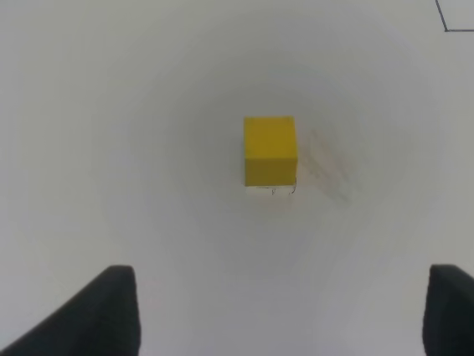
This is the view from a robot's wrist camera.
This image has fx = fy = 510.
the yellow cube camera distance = 36.6 centimeters
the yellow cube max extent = 5.6 centimeters
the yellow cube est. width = 3.8 centimeters
